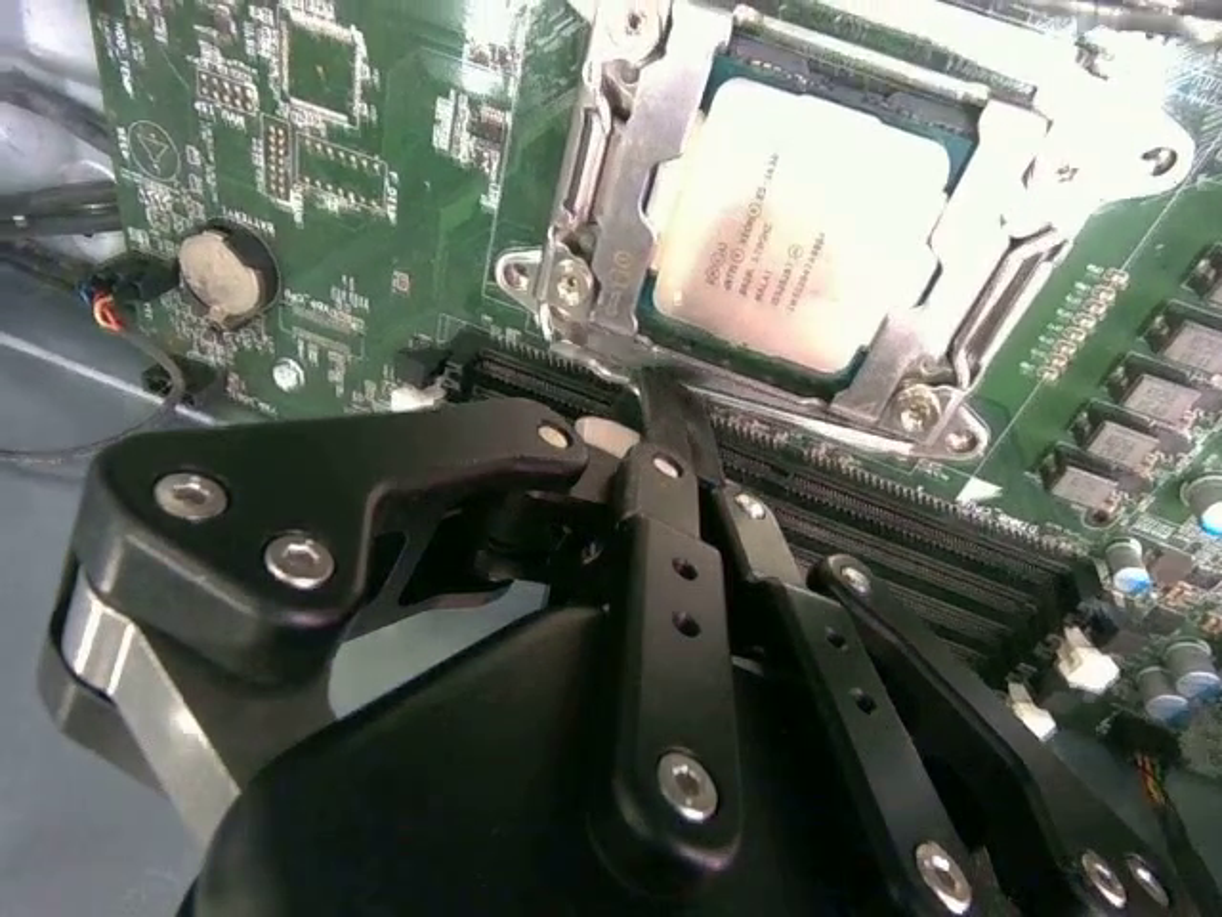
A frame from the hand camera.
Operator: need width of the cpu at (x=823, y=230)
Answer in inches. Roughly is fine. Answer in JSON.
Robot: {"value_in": 2}
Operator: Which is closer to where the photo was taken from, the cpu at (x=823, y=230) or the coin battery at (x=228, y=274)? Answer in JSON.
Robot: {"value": "cpu"}
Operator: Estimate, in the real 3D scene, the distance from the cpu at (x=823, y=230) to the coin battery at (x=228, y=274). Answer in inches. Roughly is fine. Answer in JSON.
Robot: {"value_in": 5}
